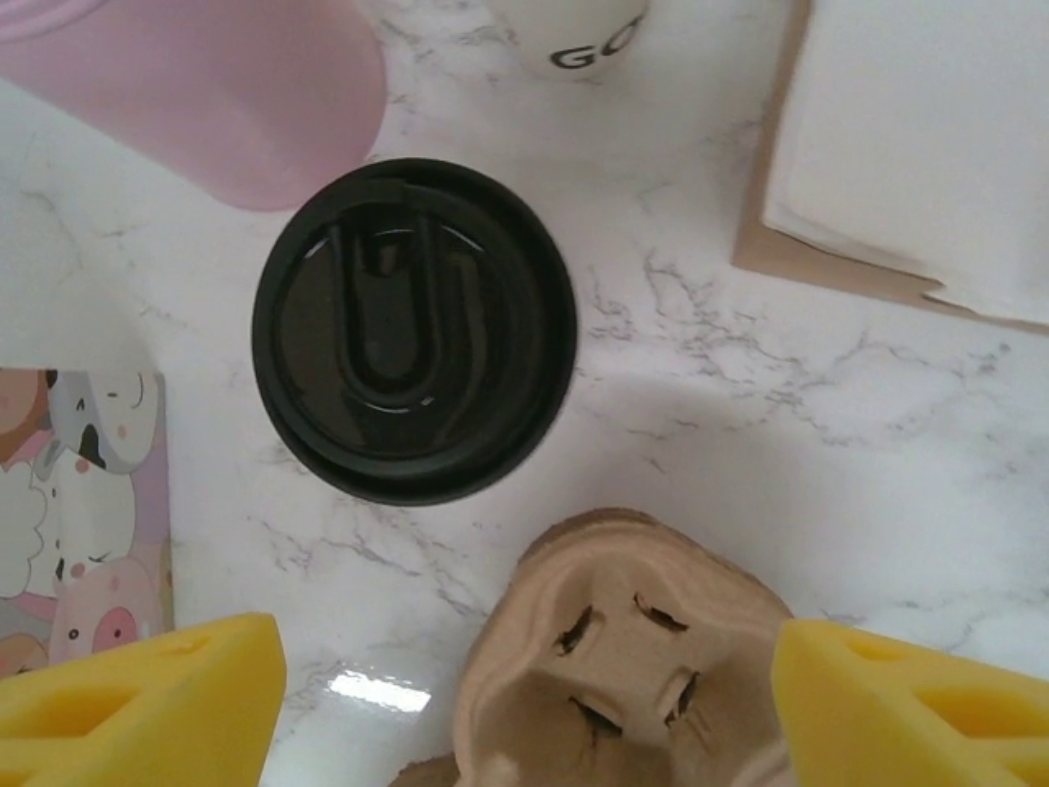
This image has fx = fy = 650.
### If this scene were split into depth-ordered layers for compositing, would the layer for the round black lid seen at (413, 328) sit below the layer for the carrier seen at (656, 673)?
No.

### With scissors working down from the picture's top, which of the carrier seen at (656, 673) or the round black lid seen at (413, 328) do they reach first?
The round black lid.

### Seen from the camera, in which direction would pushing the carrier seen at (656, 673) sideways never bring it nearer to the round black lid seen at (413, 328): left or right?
Right.

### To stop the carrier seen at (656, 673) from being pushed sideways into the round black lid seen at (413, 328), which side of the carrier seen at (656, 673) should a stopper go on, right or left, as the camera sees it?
Left.

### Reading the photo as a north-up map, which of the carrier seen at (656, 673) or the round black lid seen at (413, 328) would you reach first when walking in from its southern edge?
The carrier.

